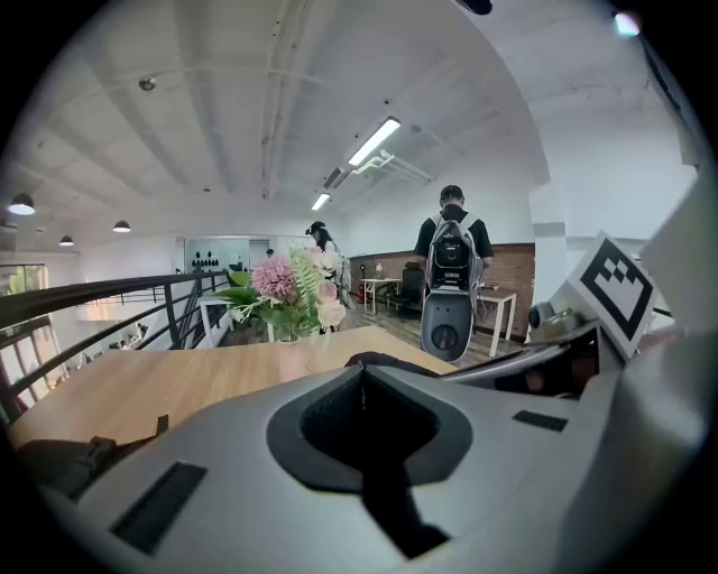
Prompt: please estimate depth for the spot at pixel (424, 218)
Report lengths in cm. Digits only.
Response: 312.4

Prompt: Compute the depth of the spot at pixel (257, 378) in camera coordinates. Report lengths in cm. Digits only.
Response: 35.5

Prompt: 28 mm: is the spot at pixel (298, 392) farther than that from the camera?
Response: Yes

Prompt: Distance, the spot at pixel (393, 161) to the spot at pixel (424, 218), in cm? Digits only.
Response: 126.0

